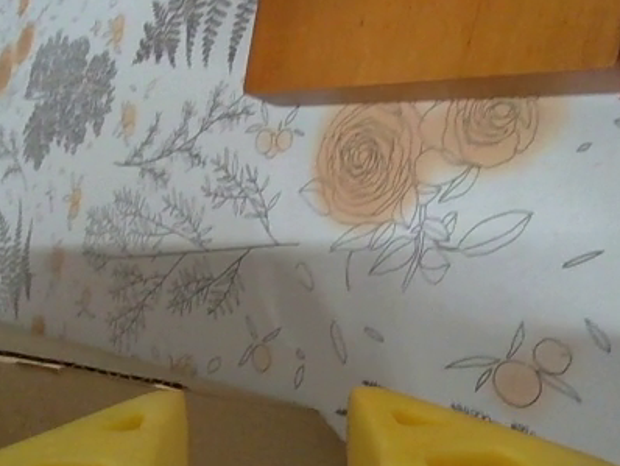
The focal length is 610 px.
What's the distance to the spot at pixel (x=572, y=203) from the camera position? 5.8 inches
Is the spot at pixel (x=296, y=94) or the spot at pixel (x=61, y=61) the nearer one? The spot at pixel (x=296, y=94)
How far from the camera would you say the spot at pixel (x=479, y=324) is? 6.3 inches
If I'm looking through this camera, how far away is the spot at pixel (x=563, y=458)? 2.8 inches
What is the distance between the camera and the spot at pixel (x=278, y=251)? 8.3 inches
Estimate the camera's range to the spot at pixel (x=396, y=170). 7.1 inches
